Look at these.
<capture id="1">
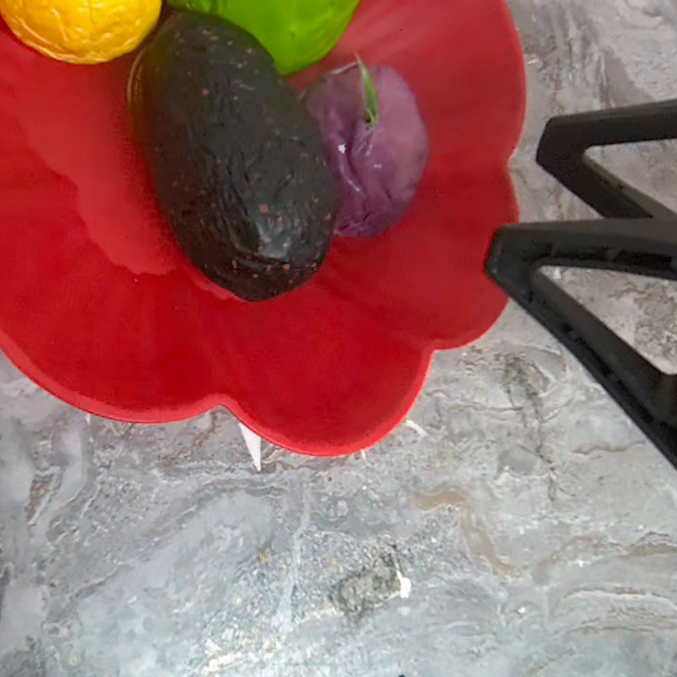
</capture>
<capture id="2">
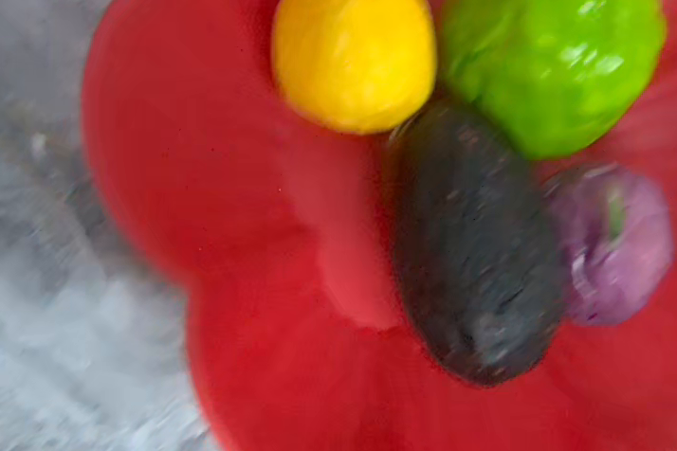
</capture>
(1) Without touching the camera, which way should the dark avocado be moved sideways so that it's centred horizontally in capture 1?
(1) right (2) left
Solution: 1
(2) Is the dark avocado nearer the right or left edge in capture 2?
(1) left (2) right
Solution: 2
